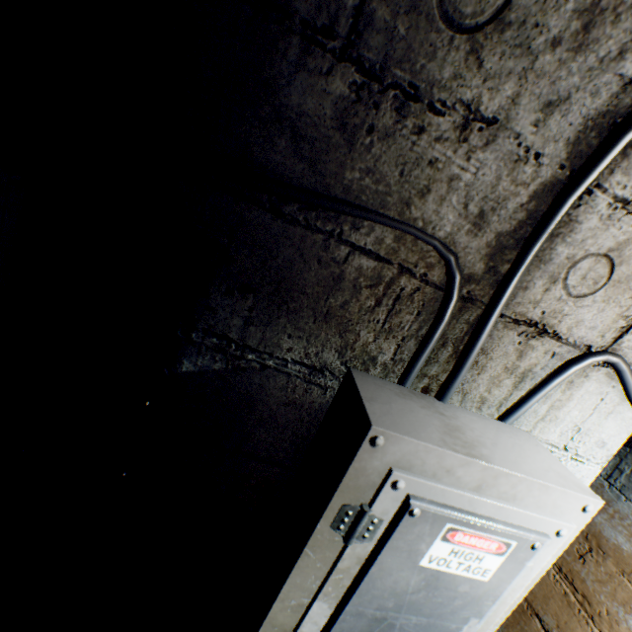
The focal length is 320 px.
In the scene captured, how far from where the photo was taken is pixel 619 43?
1.69 feet

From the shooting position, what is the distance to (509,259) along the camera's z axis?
764mm

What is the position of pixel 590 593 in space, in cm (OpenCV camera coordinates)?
(157, 159, 181)

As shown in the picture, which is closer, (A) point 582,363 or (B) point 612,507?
(A) point 582,363

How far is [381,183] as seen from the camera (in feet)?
2.24

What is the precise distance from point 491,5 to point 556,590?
9.53 ft

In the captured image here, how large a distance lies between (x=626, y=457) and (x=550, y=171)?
2156 mm

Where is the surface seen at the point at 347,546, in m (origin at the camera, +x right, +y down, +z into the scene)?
(0.07, 0.48, 0.66)

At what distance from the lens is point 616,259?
2.49 ft

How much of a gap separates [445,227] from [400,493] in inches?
22.9

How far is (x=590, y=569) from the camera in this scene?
1.85 meters

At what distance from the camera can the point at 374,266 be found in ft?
2.53

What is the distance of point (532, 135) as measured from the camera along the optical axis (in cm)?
62

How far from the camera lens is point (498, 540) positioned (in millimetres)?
672

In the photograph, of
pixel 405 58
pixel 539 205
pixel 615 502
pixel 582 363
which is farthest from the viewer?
pixel 615 502

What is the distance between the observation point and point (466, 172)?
0.67 m

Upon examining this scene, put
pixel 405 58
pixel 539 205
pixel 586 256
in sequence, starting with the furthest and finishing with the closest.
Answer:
pixel 586 256, pixel 539 205, pixel 405 58

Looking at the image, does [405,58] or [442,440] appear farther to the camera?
[442,440]

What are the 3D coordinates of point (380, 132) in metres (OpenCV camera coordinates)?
(0.13, -0.37, 0.64)

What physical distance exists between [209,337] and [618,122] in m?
0.95

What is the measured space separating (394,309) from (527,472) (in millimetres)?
455

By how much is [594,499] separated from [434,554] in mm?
378

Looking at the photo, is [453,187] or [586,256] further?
[586,256]
